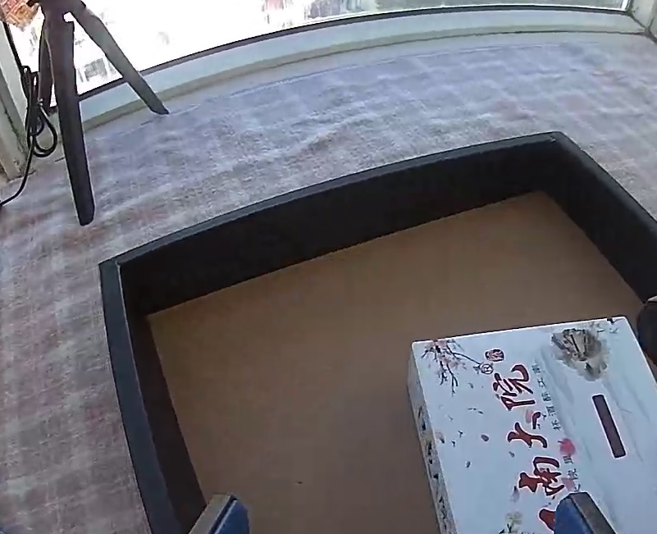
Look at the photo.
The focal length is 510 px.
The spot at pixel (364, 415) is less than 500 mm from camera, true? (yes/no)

Yes

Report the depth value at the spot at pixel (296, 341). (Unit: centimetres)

27.4

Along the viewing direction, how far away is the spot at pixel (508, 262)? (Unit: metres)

0.305

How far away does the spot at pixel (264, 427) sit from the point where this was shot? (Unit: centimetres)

24.1

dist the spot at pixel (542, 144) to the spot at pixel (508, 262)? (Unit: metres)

0.095

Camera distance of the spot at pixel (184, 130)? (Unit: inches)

17.1

